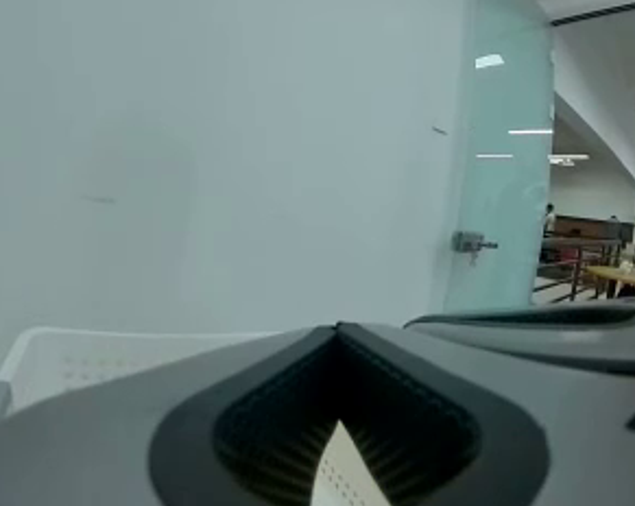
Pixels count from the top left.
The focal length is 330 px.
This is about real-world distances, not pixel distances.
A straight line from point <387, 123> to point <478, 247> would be 23.0 inches long.
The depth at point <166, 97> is 26.0 inches.
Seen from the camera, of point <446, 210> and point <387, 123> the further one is point <446, 210>.
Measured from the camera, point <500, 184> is 50.8 inches away.
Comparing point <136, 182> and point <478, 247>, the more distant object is point <478, 247>.
